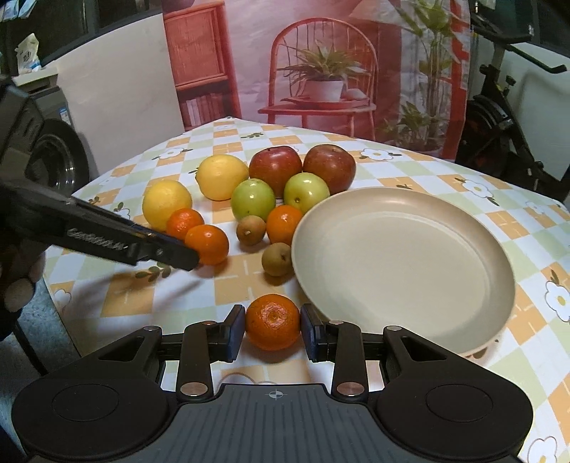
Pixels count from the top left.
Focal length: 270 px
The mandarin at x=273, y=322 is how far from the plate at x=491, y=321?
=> 166 mm
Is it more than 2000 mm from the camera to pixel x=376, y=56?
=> No
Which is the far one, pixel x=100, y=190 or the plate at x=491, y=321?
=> Pixel x=100, y=190
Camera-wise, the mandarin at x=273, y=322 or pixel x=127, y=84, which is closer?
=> The mandarin at x=273, y=322
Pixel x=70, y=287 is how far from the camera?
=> 227 mm
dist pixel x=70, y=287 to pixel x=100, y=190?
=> 255 mm
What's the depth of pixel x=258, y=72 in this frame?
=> 770 mm
